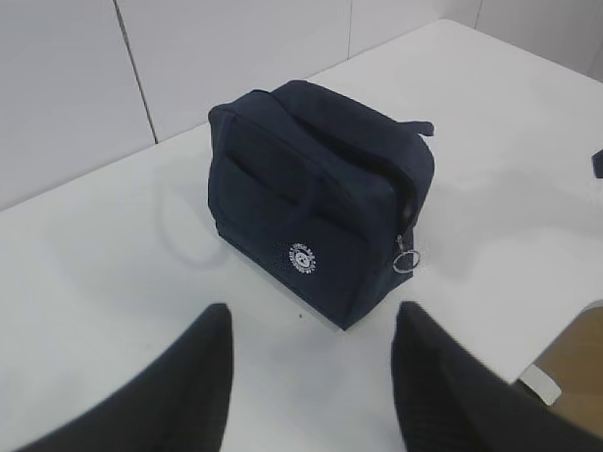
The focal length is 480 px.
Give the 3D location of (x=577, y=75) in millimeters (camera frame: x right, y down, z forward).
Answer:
(492, -268, 859)

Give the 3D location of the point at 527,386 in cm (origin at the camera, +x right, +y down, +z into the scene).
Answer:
(54.7, 39.0, 119.4)

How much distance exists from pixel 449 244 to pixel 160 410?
0.563 m

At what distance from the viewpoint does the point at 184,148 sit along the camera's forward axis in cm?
73.0

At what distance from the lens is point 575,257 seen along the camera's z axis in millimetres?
585

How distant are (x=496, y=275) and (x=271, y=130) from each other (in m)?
0.321

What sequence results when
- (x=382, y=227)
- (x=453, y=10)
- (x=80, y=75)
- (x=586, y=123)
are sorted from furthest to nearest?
(x=453, y=10) → (x=586, y=123) → (x=80, y=75) → (x=382, y=227)

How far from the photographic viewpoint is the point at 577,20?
1.408m

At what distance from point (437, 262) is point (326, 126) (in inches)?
9.27

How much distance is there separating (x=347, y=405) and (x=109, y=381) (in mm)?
233

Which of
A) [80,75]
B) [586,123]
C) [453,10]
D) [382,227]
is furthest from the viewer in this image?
[453,10]

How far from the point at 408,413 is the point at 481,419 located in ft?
0.120

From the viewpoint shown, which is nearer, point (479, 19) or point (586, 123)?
point (586, 123)

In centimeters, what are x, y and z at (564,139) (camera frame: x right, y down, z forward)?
(40.1, -13.2, 73.7)

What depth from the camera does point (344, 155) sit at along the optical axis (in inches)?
16.89

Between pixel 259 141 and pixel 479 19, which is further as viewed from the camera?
pixel 479 19

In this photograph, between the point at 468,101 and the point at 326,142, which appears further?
the point at 468,101

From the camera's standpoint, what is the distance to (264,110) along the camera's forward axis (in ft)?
1.505

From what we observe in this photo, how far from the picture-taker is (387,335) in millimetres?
515

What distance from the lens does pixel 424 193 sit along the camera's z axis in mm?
434

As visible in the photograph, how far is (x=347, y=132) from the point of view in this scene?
1.453ft

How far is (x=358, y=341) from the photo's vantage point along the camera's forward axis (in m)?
0.510

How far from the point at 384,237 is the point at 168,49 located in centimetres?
42.3
